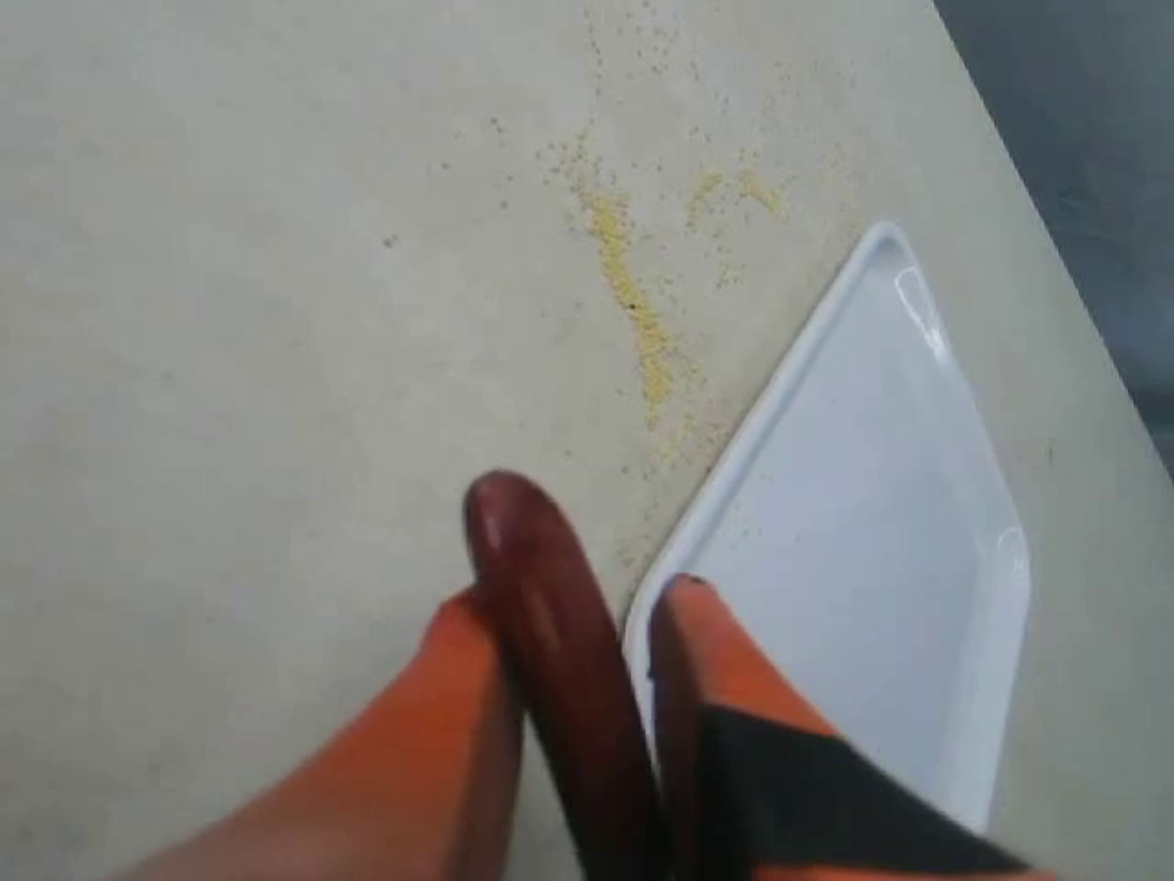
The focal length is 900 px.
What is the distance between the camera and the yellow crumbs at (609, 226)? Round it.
~24 centimetres

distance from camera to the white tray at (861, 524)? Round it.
~32 centimetres

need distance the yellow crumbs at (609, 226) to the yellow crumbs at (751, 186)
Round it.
~8 centimetres

